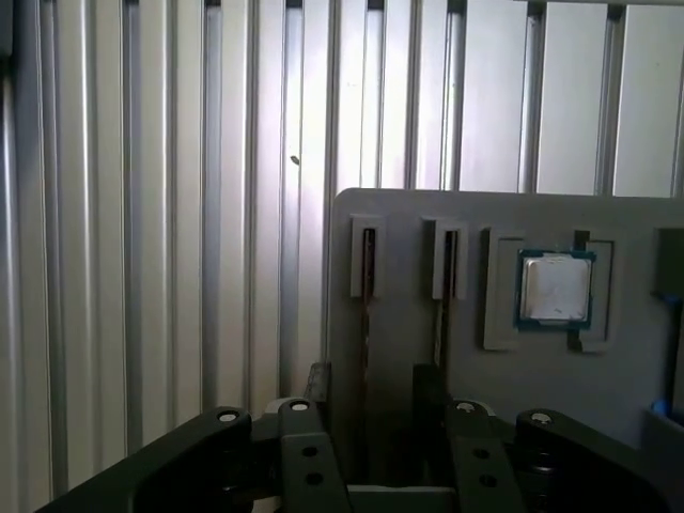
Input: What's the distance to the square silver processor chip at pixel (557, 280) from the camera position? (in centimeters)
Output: The depth is 19.5 cm.
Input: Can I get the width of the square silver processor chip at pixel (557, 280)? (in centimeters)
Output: About 3.2 cm, judging by the image.
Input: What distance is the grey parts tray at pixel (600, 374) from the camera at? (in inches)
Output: Close to 8.3 in.
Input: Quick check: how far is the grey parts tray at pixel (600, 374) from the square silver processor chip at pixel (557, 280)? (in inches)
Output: Roughly 2.3 in in a straight line.
